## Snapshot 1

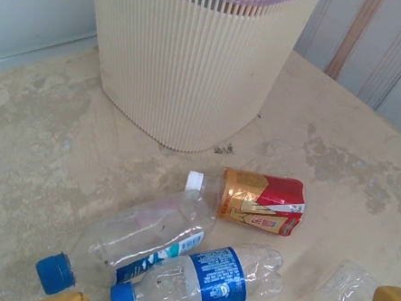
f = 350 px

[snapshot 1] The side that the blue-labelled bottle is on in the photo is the left.
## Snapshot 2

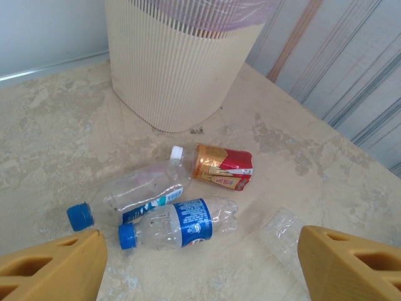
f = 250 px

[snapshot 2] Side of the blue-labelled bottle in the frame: left.
